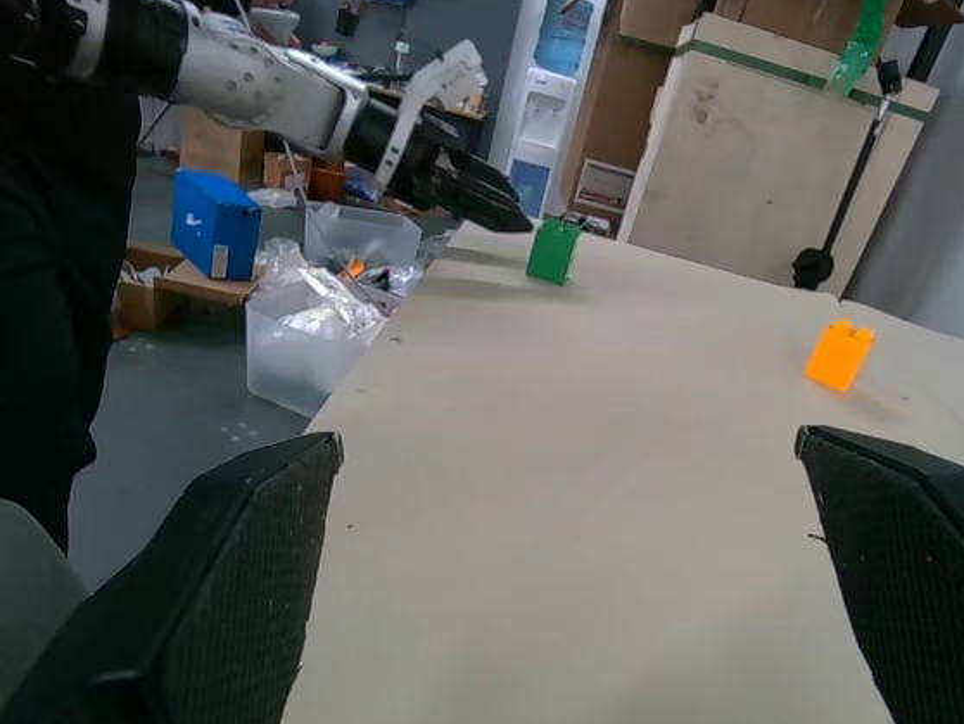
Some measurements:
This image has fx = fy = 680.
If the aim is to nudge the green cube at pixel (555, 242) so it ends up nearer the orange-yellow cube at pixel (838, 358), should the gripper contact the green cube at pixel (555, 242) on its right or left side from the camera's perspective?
left
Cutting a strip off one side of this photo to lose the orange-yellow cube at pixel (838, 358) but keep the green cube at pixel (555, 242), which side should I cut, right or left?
right
